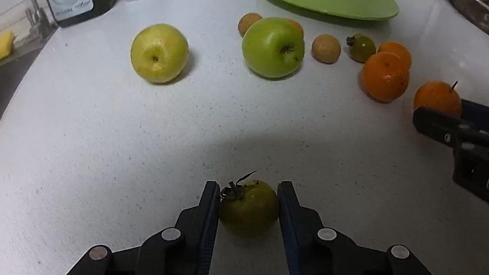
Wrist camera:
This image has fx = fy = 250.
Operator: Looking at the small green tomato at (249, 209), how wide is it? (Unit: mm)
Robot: about 27 mm
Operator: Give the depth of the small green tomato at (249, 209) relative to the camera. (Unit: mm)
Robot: about 102 mm
